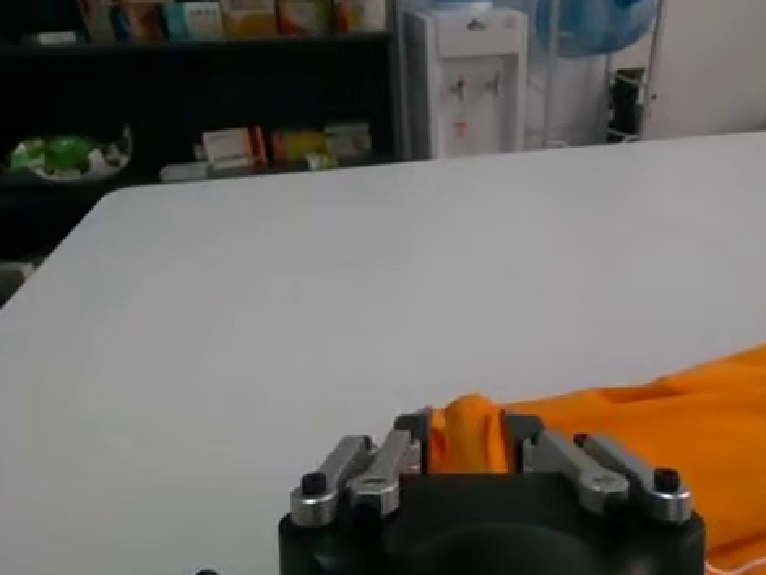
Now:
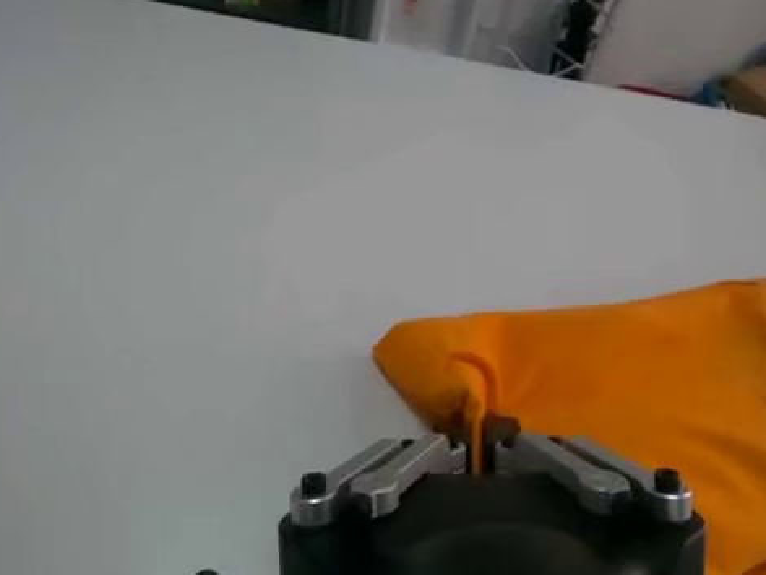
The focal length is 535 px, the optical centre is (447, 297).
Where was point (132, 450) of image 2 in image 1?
[207, 462]
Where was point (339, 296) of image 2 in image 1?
[364, 344]
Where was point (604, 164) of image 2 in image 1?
[611, 204]
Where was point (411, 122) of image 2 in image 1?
[431, 211]
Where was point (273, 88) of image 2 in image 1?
[320, 212]
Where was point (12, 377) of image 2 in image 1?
[133, 426]
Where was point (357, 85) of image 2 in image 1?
[387, 194]
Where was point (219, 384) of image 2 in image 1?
[269, 414]
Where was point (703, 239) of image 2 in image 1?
[713, 244]
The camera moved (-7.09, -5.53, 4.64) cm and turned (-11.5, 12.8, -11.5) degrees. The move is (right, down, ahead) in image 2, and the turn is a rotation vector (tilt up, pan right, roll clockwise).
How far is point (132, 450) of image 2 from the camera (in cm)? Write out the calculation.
Same point in image 1: (207, 462)
Lens distortion: small
With the camera's turn undone = (207, 462) rotated by (11.5, -12.8, 11.5) degrees = (35, 297)
Shift in y = 297 − 450 = -153 px
Pixels from centre = 297 − 297 = 0 px
Depth = (focal length × move down − pixels from centre × move ahead) ÷ shift = (535 × (-5.53) − 0 × 4.64) ÷ (-153) = (-2958.55 − 0) ÷ (-153) = -2958.55 ÷ (-153) = 19.3 cm
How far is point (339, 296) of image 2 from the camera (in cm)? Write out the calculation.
Same point in image 1: (364, 344)
Lens distortion: small
With the camera's turn undone = (364, 344) rotated by (11.5, -12.8, 11.5) degrees = (237, 205)
Shift in x = 237 − 339 = -102 px
Pixels from centre = 237 − 447 = -210 px
Depth = (focal length × move right − pixels from centre × move ahead) ÷ shift = (535 × (-7.09) − (-210) × 4.64) ÷ (-102) = (-3793.15 − (-974.4)) ÷ (-102) = -2818.75 ÷ (-102) = 27.6 cm
